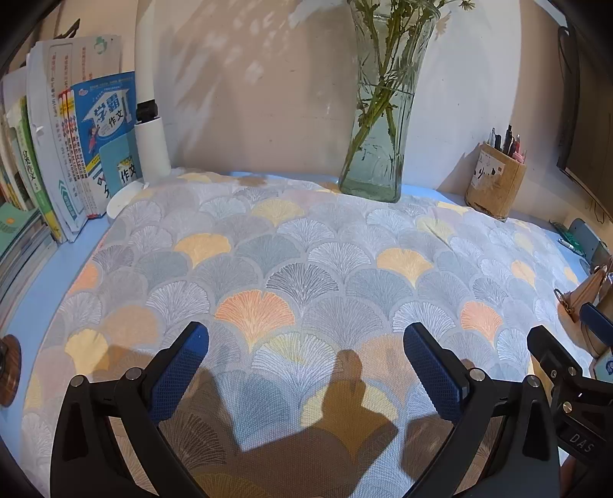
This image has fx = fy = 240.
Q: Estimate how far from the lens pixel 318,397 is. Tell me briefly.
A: Roughly 120 mm from the viewpoint.
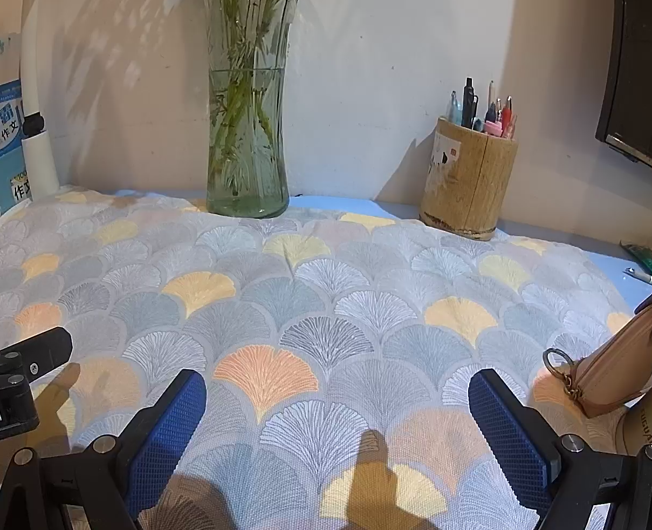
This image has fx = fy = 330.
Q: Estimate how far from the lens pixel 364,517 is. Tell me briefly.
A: Roughly 114 mm from the viewpoint.
